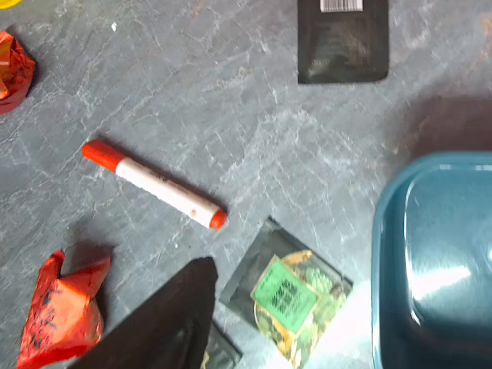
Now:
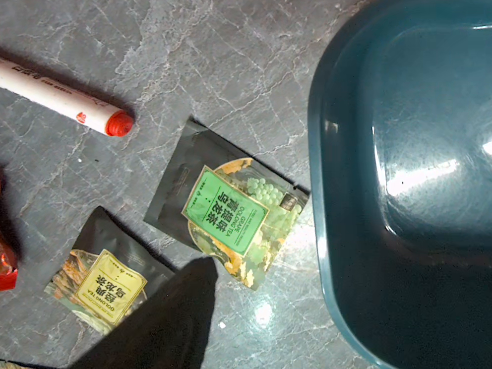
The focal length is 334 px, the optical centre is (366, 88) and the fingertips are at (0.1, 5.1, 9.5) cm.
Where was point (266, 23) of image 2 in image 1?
[333, 153]
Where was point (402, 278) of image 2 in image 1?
[425, 361]
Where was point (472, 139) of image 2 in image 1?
[476, 247]
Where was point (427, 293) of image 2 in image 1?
out of view
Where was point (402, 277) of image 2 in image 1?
[425, 359]
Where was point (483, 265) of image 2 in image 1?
[487, 355]
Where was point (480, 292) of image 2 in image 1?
out of view
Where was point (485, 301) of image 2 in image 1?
out of view
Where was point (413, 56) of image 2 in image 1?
[434, 185]
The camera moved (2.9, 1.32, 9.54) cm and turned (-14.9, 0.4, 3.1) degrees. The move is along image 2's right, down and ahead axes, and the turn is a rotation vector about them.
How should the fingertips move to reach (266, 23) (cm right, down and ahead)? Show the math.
Match in image 1: (333, 153)
Lens distortion: small
Without the rotation = (333, 153) rotated by (14.9, -0.4, -3.1) degrees = (332, 67)
Parallax in x = 332 - 266 = 66 px
Pixels from centre = 332 - 366 = -34 px
Depth = (focal length * move right - pixels from centre * move ahead) / parallax = (334 * 2.9 - (-34) * 9.54) / 66 = (968.6 - (-324.36)) / 66 = 1292.96 / 66 = 19.6 cm
Right of the camera ≈ -5.8 cm
Down from the camera ≈ -3.5 cm
Offset = (right, down, depth) - fingertips = (-5.8, -3.5, 19.6) - (0.1, 5.1, 9.5) = (-5.9, -8.6, 10.1) cm
Is that point where the fingertips would close? no
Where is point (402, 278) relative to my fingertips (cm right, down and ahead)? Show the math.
Match in image 1: (425, 361)
Lens distortion: small, but non-square pixels can throw off triangulation
Depth ≈ 19.9 cm
Right of the camera ≈ 2.2 cm
Down from the camera ≈ 10.6 cm
Offset = (right, down, depth) - fingertips = (2.2, 10.6, 19.9) - (0.1, 5.1, 9.5) = (2.1, 5.5, 10.4) cm
Is that point where the fingertips would close? no
